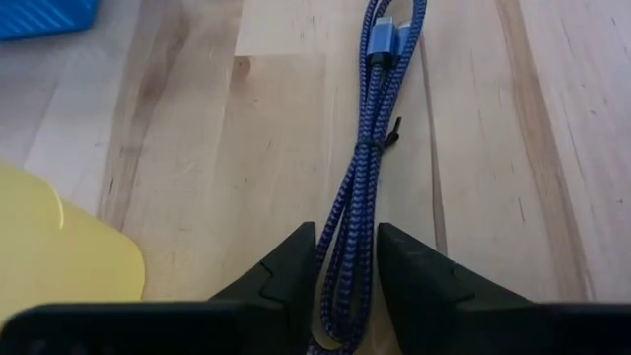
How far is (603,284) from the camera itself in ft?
0.33

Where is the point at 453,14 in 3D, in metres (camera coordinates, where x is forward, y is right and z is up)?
(0.140, 0.060, 0.074)

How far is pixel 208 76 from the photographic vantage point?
141 millimetres

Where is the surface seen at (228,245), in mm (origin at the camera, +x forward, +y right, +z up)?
(116, -33, -23)

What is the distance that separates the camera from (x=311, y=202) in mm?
117

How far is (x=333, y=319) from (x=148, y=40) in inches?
5.89

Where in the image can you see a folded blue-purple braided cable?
(380, 108)

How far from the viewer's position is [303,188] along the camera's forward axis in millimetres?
119

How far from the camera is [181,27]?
6.00 inches

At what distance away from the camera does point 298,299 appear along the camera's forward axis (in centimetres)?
6.5

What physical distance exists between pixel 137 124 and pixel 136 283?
0.222 ft

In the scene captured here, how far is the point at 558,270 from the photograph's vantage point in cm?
10.3

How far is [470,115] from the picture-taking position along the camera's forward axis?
0.12 m

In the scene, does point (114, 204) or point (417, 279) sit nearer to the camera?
point (417, 279)

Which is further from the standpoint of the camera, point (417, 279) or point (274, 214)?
point (274, 214)

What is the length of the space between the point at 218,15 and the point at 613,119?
17.1 cm

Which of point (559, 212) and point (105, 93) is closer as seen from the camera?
point (559, 212)

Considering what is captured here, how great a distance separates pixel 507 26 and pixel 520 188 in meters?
0.07
